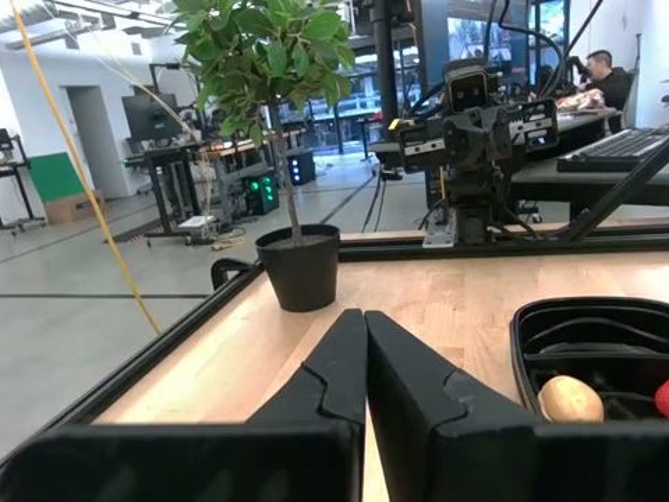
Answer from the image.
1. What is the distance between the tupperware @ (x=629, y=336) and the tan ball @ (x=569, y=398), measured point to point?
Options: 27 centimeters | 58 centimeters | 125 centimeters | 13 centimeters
13 centimeters
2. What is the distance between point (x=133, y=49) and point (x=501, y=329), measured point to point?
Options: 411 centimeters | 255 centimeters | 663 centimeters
663 centimeters
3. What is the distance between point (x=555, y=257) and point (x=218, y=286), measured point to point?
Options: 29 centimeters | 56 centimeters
56 centimeters
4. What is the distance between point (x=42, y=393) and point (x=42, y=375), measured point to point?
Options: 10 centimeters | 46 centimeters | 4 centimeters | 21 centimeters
21 centimeters
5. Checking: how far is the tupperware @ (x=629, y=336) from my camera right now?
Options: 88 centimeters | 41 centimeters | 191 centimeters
41 centimeters
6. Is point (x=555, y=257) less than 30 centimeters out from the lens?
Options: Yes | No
No
